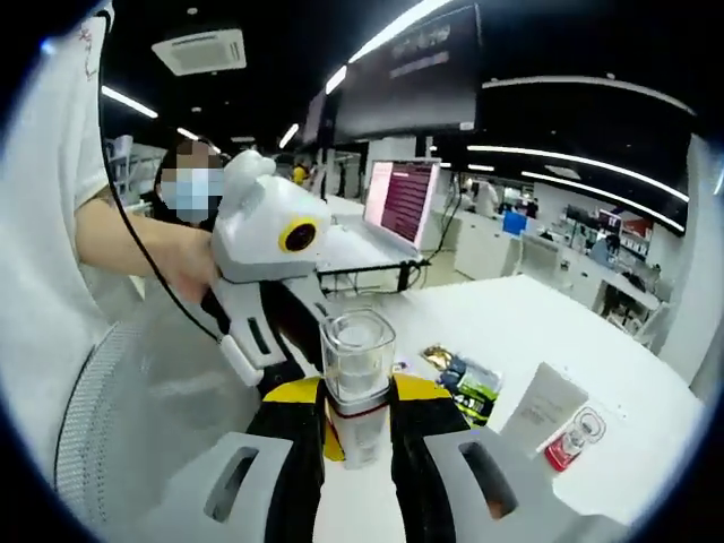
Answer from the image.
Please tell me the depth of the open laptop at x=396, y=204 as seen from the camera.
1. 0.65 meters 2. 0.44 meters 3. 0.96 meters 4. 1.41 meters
1

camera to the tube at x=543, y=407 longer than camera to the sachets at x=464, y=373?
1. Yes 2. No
2

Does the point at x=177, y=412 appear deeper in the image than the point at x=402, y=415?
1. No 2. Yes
2

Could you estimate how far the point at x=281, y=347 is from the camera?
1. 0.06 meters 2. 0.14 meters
2

